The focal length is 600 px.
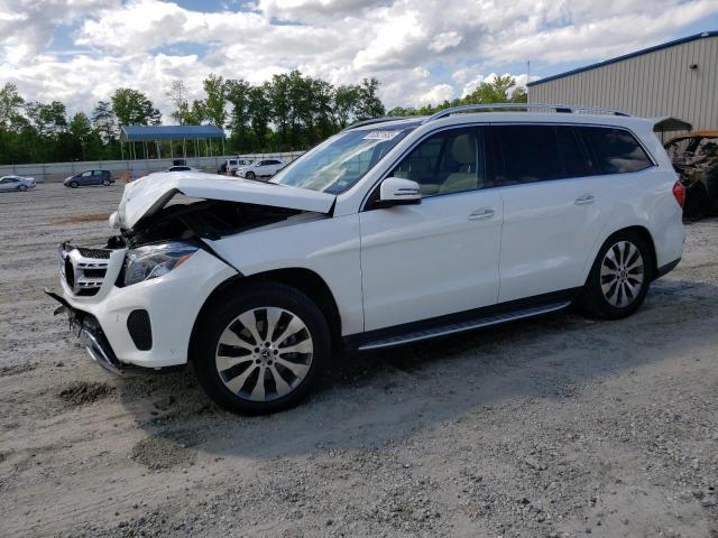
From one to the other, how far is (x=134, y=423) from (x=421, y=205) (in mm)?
2372

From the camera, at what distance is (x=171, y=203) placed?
420 centimetres

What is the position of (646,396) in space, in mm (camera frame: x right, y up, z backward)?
(1872, -829, -3900)

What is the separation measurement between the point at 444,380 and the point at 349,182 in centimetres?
156

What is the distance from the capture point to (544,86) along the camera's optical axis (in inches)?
1180

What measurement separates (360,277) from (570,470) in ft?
5.60

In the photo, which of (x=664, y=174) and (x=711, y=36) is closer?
(x=664, y=174)

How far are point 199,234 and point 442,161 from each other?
185cm

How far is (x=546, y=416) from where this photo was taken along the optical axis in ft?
12.0

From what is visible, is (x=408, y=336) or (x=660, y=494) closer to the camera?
(x=660, y=494)

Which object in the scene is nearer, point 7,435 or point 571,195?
point 7,435

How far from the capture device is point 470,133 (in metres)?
4.57

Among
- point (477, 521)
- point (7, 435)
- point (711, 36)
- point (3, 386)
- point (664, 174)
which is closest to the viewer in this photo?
point (477, 521)

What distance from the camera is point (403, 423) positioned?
3.66 meters

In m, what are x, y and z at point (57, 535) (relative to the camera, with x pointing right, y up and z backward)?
(-1.36, -1.20, -2.71)

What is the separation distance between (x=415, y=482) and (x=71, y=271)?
2.72 metres

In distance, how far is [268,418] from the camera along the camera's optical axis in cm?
377

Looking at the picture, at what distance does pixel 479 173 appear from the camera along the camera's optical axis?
4.55m

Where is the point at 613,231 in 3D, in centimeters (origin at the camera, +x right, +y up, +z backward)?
(218, 32, -513)

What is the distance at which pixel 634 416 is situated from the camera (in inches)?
143

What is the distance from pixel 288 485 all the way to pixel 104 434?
134 centimetres

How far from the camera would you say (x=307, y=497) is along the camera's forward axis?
116 inches

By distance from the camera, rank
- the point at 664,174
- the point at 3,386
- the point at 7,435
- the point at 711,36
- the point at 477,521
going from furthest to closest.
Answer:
the point at 711,36, the point at 664,174, the point at 3,386, the point at 7,435, the point at 477,521
